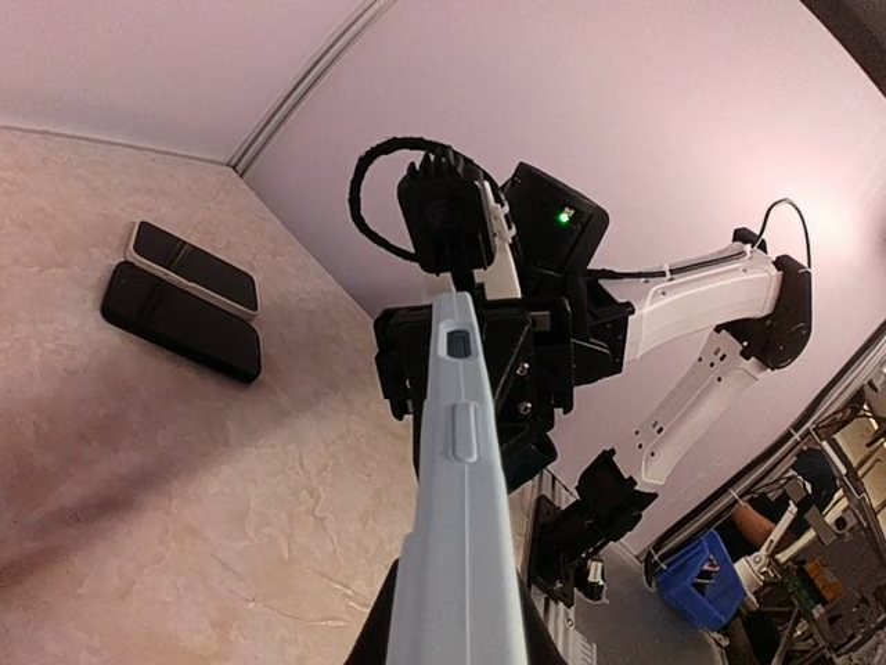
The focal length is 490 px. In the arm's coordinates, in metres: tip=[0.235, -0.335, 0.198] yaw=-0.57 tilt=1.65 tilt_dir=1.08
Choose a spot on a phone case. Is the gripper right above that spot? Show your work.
Phone case: at (133, 256)
Going straight down, the gripper lands: below the image
Offset right in the image ~ -0.221 m
Offset up in the image ~ 0.302 m
Image right, in the arm's axes = (cos(yaw), sin(yaw)) = (cos(-0.57), sin(-0.57)) = (0.842, -0.540)
Image up, in the arm's axes = (-sin(yaw), cos(yaw)) = (0.540, 0.842)
Move = offset right * image right + offset up * image up = -0.221 * (0.842, -0.540) + 0.302 * (0.540, 0.842) = (-0.023, 0.374) m
Target = tip + move = (0.235, -0.335) + (-0.023, 0.374) = (0.212, 0.039) m
Length of the move = sqrt((-0.023)**2 + 0.374**2) = 0.375 m
Lined up (within 0.02 m)? 0.375 >= 0.02, so no
